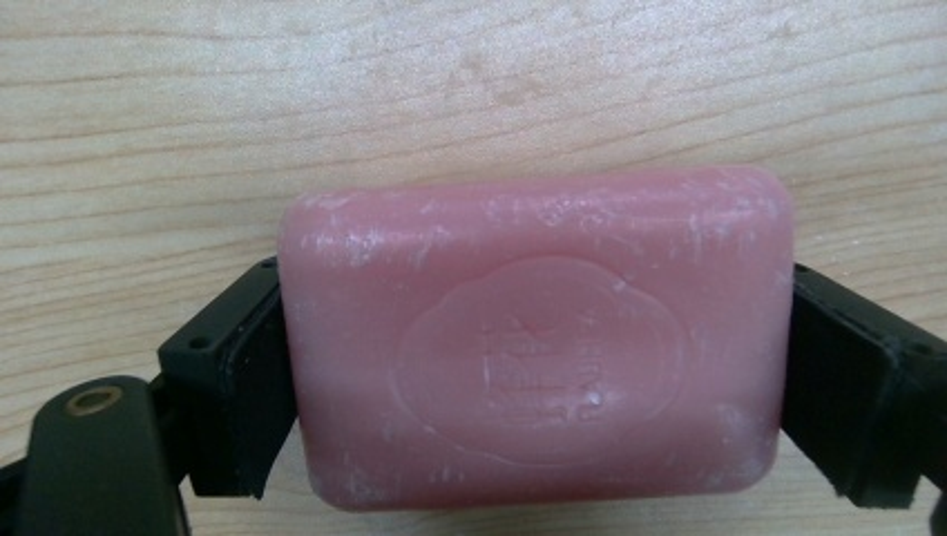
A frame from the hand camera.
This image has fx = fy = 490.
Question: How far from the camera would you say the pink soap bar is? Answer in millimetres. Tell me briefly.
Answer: Roughly 69 mm from the viewpoint.

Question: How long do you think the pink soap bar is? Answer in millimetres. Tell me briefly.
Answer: Somewhere around 74 mm.

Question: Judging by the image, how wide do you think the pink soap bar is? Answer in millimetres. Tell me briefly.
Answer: Probably around 49 mm.

